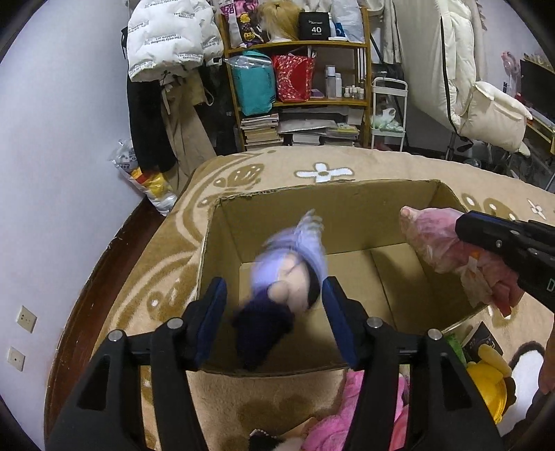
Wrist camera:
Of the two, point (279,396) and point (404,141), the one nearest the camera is point (279,396).
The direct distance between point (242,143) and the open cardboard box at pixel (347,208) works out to 1002mm.
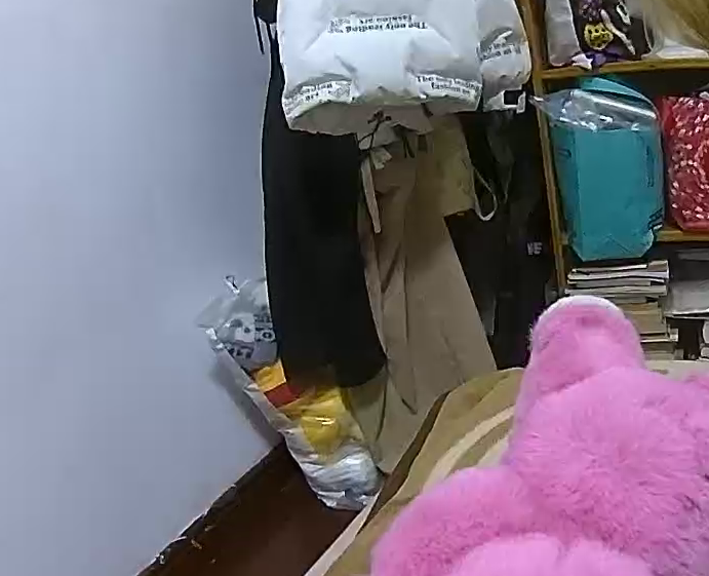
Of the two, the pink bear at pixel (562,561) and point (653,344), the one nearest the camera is the pink bear at pixel (562,561).
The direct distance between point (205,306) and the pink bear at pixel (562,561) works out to 1171mm.
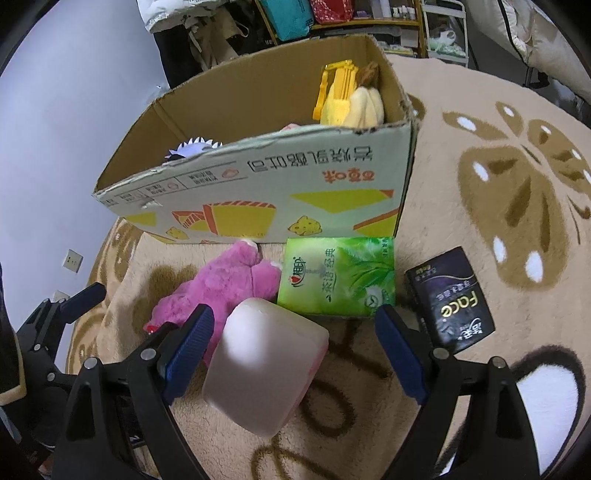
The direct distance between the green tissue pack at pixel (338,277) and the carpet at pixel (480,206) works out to 143mm.
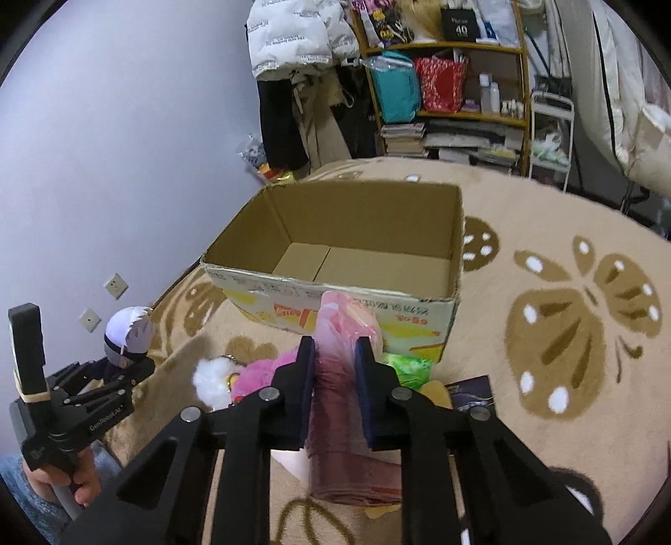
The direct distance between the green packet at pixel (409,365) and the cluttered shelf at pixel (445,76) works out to 1092mm.
